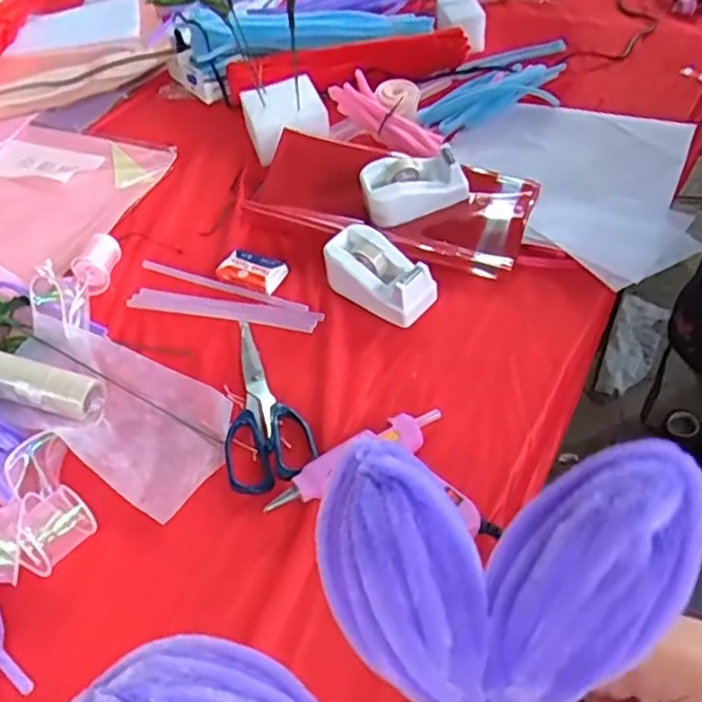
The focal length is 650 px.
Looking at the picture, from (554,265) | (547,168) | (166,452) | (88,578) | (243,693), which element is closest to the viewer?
(243,693)

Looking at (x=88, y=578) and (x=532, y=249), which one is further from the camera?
(x=532, y=249)

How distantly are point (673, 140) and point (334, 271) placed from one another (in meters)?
0.390

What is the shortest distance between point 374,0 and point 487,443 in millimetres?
701

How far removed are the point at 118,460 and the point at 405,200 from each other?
0.356 metres

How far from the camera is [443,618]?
14.6cm

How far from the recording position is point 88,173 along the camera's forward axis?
75.9cm

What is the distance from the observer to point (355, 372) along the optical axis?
54.4 centimetres

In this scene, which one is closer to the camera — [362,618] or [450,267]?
[362,618]

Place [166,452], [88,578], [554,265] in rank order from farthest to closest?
[554,265] > [166,452] > [88,578]

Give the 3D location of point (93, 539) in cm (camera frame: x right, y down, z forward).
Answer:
(-18.3, 13.5, 45.8)

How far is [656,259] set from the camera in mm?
575

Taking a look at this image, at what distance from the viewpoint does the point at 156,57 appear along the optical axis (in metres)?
0.914

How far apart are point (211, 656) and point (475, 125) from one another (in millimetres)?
682

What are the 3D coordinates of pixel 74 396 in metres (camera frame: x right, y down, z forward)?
(-0.225, 0.037, 0.525)

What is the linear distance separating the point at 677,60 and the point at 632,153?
164 millimetres

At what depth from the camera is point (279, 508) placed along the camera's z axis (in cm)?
45.9

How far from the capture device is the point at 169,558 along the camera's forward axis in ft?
1.459

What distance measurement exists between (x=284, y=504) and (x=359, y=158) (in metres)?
0.389

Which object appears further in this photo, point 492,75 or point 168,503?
point 492,75

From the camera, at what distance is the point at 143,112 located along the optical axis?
856 mm

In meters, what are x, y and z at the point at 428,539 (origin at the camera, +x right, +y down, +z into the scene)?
(0.018, 0.043, 0.149)

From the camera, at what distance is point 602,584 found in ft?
0.441
